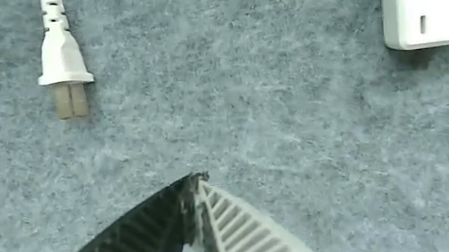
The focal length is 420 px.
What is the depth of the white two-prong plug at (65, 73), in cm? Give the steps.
Real size ~ 4.4 cm
Edge pixels: (65, 118), (67, 20)
Size in pixels = sqrt((67 - 65)**2 + (118 - 20)**2) = 98 px
Distance from the camera = focal length * real size / size in pixels = 420 * 4.4 / 98 = 18.9 cm
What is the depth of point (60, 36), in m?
0.181
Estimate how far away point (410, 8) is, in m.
0.163
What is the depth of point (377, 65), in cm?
18.8
